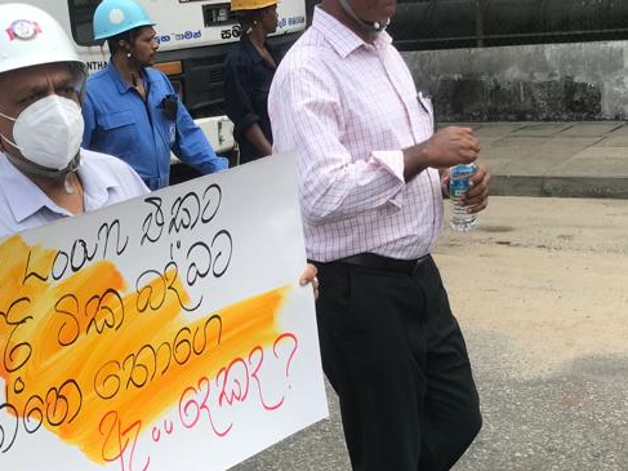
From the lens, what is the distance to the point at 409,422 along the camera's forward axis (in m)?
3.02

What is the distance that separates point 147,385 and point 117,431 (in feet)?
0.46

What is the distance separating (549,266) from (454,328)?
4048 millimetres

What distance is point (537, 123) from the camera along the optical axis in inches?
488

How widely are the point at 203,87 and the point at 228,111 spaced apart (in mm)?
1279

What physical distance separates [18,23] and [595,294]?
4594 millimetres

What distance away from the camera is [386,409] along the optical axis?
3.00 metres

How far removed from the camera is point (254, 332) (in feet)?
9.34

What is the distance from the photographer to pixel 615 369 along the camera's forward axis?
517 cm

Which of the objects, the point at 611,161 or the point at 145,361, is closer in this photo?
the point at 145,361

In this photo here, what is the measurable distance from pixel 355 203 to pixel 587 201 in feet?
21.6

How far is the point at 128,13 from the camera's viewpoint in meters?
5.65

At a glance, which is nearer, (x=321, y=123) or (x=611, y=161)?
(x=321, y=123)

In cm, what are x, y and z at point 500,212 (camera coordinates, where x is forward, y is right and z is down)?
(900, 146, -18)

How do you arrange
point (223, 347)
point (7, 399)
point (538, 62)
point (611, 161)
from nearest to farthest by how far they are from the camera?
1. point (7, 399)
2. point (223, 347)
3. point (611, 161)
4. point (538, 62)

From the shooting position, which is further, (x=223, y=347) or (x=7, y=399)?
(x=223, y=347)

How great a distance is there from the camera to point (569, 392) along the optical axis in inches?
195

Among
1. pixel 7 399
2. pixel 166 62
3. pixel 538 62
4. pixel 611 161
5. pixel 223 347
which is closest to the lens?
pixel 7 399

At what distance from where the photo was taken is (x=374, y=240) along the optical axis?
2.96 meters

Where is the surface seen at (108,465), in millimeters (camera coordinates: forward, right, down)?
(2446, -443, 495)

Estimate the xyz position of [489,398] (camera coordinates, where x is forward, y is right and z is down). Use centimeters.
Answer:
(500, 77, 71)

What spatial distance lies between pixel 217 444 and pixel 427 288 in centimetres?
74

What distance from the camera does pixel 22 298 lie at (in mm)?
2332
